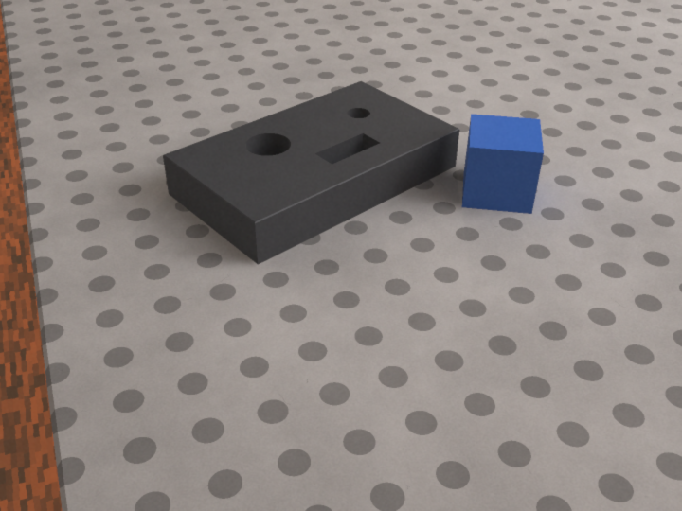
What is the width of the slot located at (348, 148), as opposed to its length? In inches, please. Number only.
0.5
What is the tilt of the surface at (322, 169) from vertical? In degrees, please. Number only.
90
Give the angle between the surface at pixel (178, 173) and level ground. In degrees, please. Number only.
89
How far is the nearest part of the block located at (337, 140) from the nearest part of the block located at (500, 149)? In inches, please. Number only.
0.3
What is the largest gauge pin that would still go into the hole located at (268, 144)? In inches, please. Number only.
0.9
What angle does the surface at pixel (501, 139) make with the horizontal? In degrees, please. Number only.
0
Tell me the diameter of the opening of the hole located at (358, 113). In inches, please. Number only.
0.5
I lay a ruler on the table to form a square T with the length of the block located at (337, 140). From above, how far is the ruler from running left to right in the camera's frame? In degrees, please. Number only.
48
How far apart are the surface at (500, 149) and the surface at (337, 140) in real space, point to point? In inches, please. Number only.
3.3
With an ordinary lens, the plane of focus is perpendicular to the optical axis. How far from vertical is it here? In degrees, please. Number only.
38
